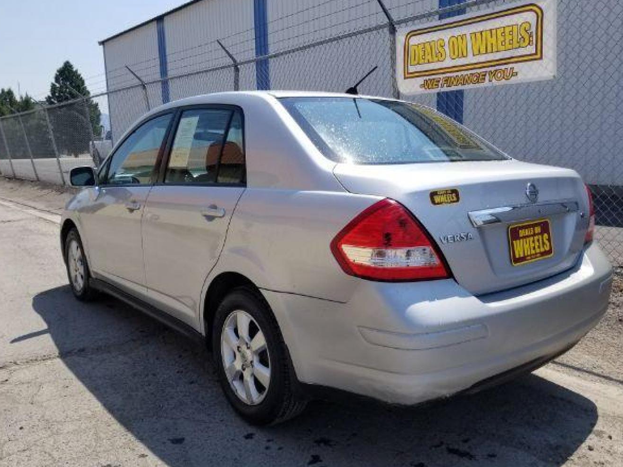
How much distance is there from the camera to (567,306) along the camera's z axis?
2529mm

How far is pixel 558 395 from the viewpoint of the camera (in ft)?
10.3

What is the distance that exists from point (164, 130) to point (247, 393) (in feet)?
6.17

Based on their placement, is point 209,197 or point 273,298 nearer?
point 273,298

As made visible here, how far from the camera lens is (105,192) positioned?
4.26 m

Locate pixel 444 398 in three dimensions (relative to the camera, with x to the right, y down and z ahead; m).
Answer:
(0.53, 0.66, 2.20)

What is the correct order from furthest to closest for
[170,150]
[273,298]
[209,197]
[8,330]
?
[8,330]
[170,150]
[209,197]
[273,298]

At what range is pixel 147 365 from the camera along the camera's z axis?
366 cm

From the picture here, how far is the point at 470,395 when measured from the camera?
2.33 metres

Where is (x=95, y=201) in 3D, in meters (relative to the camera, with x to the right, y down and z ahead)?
(-1.72, -0.26, 4.41)

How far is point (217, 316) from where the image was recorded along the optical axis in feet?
9.74

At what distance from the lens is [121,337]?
4.19m

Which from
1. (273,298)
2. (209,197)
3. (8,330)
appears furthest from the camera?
(8,330)

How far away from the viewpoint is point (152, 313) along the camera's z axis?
12.1ft

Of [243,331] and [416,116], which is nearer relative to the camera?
[243,331]

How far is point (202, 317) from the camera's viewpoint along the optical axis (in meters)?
3.12

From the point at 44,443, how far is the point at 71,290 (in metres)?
3.02

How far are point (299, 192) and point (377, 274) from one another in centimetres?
57

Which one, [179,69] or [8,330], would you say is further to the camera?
[179,69]

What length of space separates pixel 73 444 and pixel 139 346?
1.31 meters

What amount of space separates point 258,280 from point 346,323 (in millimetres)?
551

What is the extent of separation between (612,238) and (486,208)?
4733 millimetres

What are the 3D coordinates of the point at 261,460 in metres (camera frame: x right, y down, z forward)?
(-0.23, 1.06, 2.57)
